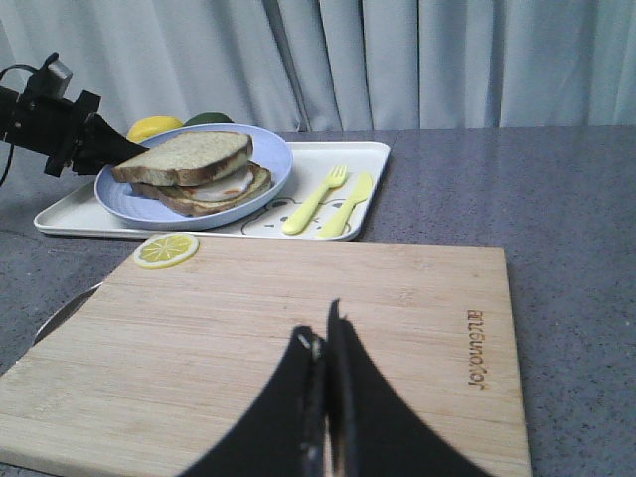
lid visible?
No

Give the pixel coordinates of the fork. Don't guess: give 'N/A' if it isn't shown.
(316, 199)

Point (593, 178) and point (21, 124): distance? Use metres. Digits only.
0.61

